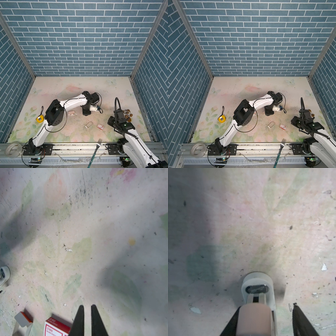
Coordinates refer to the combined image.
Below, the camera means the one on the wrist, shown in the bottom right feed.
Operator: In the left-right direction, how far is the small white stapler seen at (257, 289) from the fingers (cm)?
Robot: 0.8 cm left
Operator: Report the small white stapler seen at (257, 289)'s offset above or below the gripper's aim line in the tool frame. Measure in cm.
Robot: 1.5 cm up
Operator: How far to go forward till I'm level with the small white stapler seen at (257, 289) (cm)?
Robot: 0.8 cm
